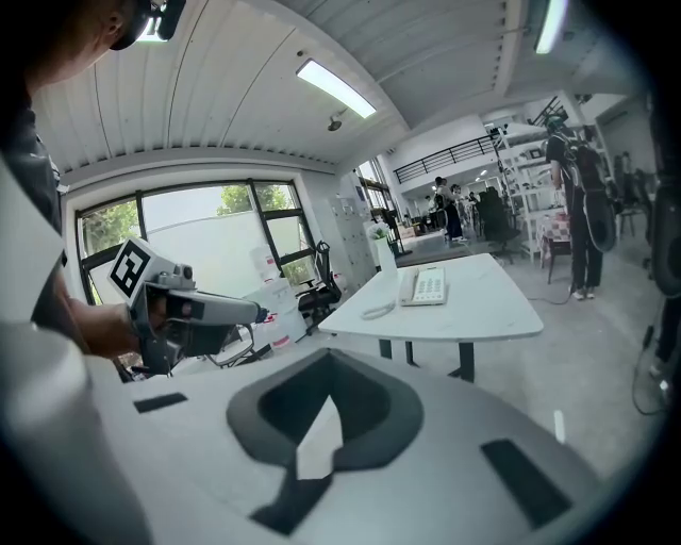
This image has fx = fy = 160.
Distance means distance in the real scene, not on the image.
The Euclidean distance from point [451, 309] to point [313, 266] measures 3.06 m.
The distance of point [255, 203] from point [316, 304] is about 1.91 m.
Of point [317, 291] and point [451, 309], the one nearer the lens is point [451, 309].
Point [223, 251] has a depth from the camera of 2.09 m.
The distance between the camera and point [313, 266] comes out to 3.37 m.
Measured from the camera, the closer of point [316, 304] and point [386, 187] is point [316, 304].
